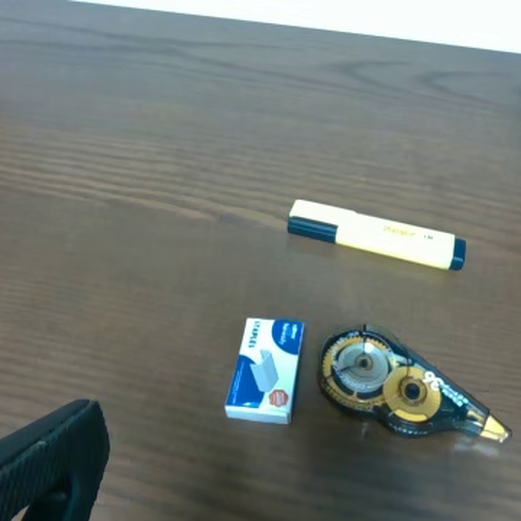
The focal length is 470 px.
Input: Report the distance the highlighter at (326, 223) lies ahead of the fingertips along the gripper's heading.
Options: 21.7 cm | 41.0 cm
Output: 21.7 cm
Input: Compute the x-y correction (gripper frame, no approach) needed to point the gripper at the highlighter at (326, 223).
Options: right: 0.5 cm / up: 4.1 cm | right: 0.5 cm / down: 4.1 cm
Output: right: 0.5 cm / down: 4.1 cm
